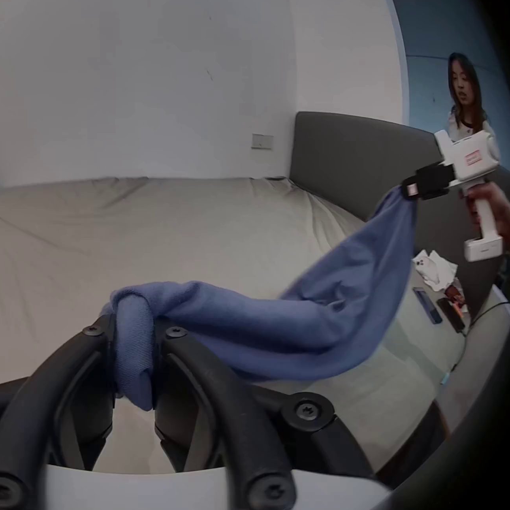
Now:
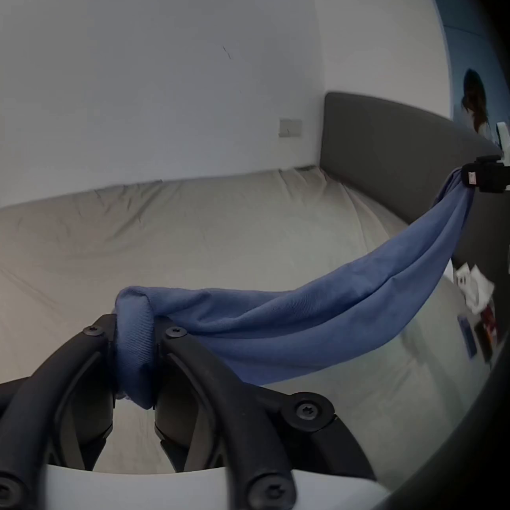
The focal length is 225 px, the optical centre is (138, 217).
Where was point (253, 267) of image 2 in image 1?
[209, 228]
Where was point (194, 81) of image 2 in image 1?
[181, 98]
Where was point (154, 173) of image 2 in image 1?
[141, 170]
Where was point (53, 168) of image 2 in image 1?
[58, 157]
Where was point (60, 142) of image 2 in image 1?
[67, 136]
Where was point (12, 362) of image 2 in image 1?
[12, 272]
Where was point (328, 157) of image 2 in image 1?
[297, 169]
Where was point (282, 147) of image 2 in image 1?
[254, 158]
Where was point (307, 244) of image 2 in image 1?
[259, 221]
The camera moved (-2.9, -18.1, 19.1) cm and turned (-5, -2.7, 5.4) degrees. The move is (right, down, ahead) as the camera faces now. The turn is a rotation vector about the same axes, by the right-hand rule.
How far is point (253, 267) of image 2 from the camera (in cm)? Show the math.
Match in image 1: (209, 228)
Lens distortion: too large to triangulate
Depth ≈ 53.6 cm
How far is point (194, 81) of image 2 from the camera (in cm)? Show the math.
Match in image 1: (181, 98)
Lens distortion: too large to triangulate
Depth ≈ 90.4 cm
